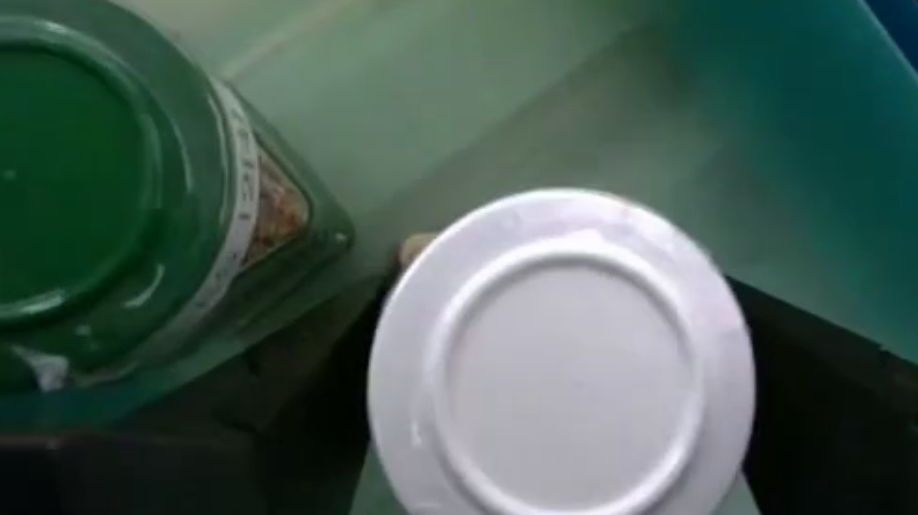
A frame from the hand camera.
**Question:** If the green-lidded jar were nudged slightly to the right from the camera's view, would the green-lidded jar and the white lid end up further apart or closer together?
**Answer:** closer together

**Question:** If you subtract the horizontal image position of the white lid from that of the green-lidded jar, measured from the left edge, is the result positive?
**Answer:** no

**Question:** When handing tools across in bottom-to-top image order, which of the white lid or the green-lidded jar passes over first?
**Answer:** the white lid

